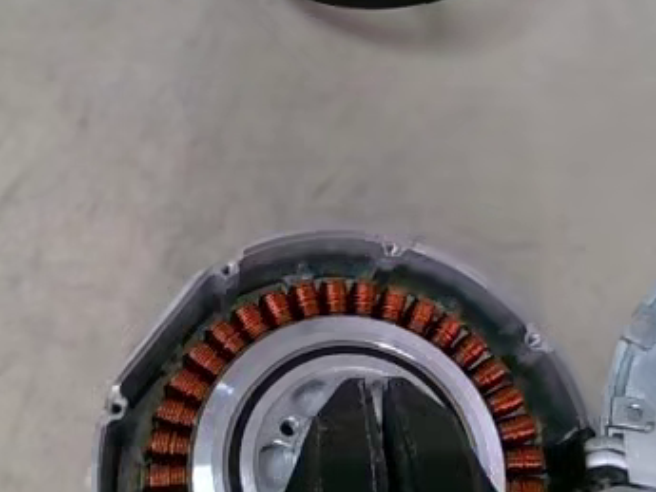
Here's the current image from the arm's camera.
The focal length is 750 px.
### What distance separates pixel (295, 426) from the camera?
1) 6.9 cm
2) 13.7 cm
2) 13.7 cm

### Depth reading at pixel (601, 458)?
1) 7.4 cm
2) 13.8 cm
3) 4.0 cm
4) 25.4 cm
2) 13.8 cm

### Find which of pixel (301, 42) and pixel (364, 280) lies farther from the camera.
1) pixel (364, 280)
2) pixel (301, 42)
2) pixel (301, 42)

### Is the camera more than 30 cm away from pixel (246, 304)?
1) Yes
2) No
2) No

### Depth-wise, pixel (299, 392) or pixel (476, 160): which comes first?
1) pixel (299, 392)
2) pixel (476, 160)
1) pixel (299, 392)

### Estimate the real-world distance between pixel (246, 304) and pixel (476, 160).
1) 8.5 cm
2) 2.6 cm
3) 4.7 cm
1) 8.5 cm

